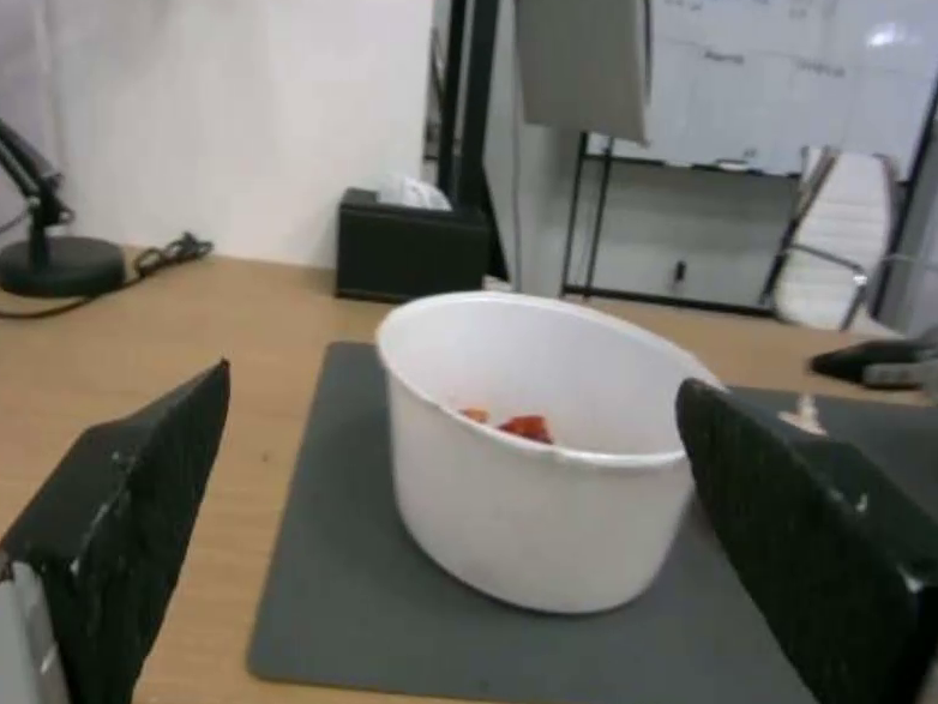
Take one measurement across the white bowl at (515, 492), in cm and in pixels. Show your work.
True span ≈ 21.9 cm
Edges: (492, 595), (560, 303)
Span in the image = √((560 − 492)² + (595 − 303)²) = 300 px
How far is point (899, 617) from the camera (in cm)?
7.3
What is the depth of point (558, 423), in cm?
48.0
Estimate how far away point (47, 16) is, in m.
0.798
